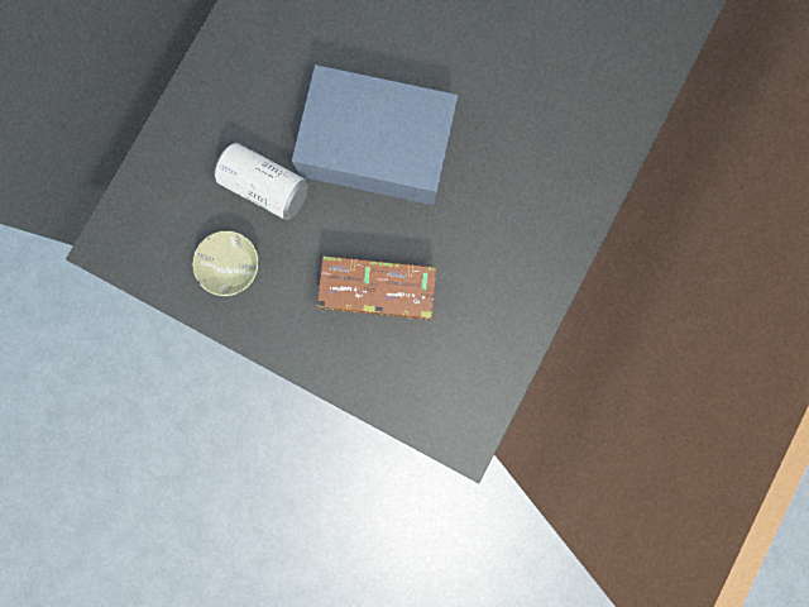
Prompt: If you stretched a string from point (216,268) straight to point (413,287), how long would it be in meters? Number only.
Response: 0.30

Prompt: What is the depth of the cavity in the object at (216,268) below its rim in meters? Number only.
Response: 0.03

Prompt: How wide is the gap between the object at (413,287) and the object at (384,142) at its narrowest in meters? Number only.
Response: 0.10

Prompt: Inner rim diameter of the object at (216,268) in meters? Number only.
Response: 0.09

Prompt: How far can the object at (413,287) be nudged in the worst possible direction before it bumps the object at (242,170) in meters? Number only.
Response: 0.08

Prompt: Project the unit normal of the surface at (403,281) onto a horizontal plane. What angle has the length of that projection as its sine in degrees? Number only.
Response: 0

